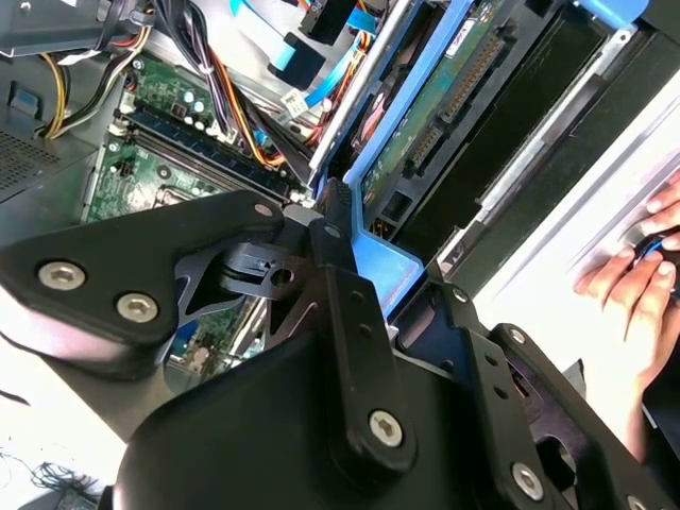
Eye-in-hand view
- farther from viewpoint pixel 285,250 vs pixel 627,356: Pixel 627,356
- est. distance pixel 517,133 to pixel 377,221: 53 millimetres
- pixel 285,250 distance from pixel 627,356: 402 millimetres
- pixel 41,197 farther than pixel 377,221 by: 156 millimetres
